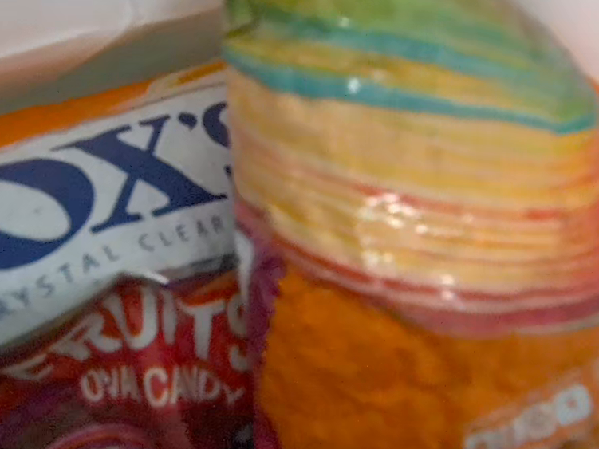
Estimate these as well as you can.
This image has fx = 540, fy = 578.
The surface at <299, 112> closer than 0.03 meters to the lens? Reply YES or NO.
NO
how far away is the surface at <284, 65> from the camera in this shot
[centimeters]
6.0 centimeters
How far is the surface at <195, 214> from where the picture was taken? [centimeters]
7.8 centimeters
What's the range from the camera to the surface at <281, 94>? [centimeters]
6.1 centimeters
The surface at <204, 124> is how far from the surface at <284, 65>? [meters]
0.025 meters
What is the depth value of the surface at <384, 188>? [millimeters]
63 millimeters
